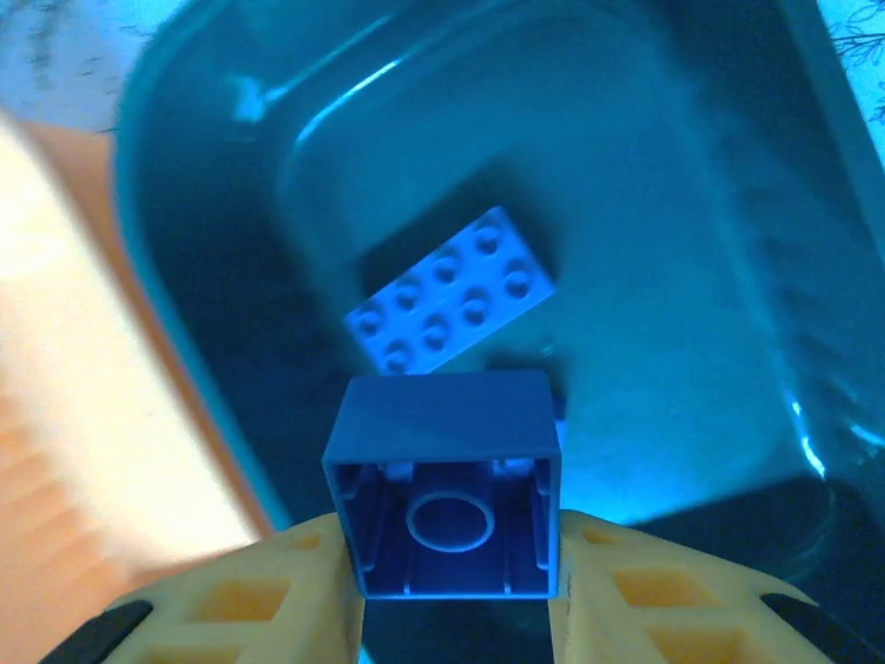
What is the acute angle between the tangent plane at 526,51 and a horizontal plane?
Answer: 1 deg
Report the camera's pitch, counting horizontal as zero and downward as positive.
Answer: 70 deg
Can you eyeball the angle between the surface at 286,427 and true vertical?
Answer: 5 deg
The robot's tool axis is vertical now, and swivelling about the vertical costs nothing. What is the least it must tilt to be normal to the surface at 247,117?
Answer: 81 deg
